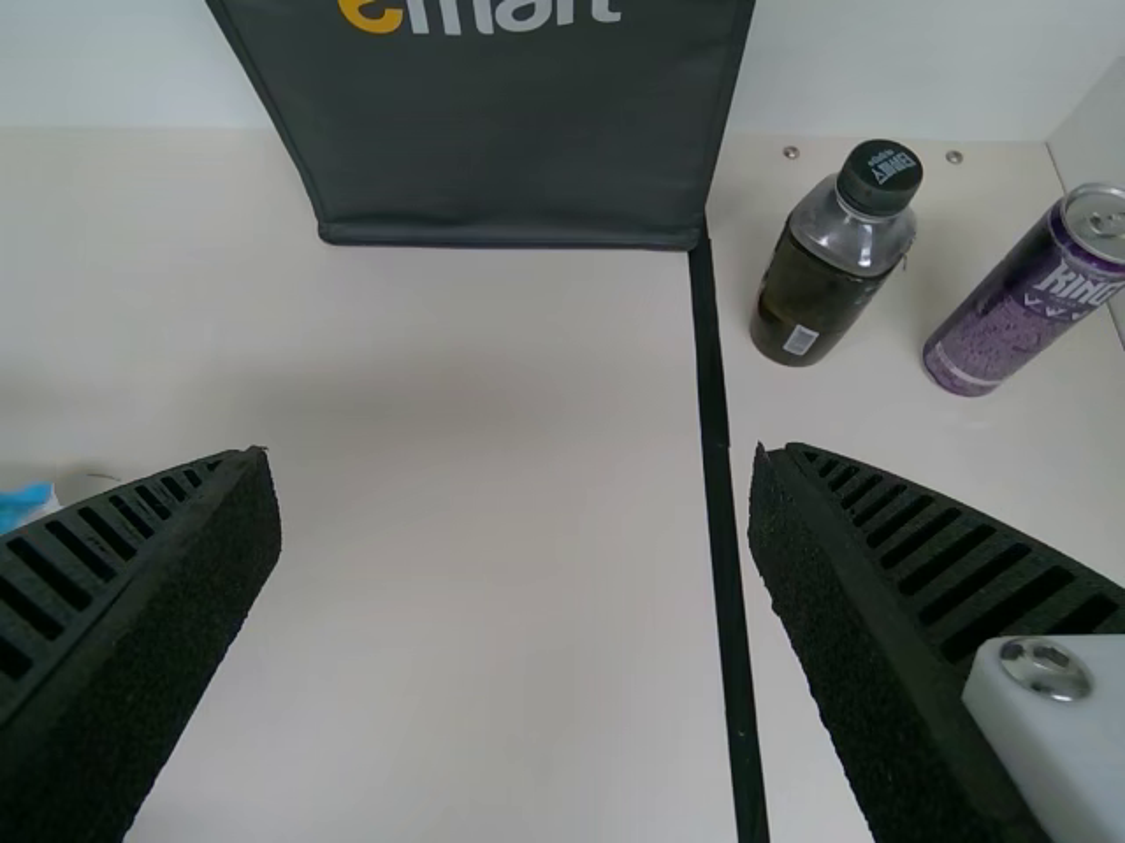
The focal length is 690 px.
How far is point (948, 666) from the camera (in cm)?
6.7
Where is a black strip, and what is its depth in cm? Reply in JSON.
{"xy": [747, 782], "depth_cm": 38.6}
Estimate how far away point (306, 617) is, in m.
0.419
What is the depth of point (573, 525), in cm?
44.7
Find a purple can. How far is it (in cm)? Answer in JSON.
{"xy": [1064, 271], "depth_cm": 37.1}
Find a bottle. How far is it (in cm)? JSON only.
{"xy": [849, 232], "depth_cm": 38.3}
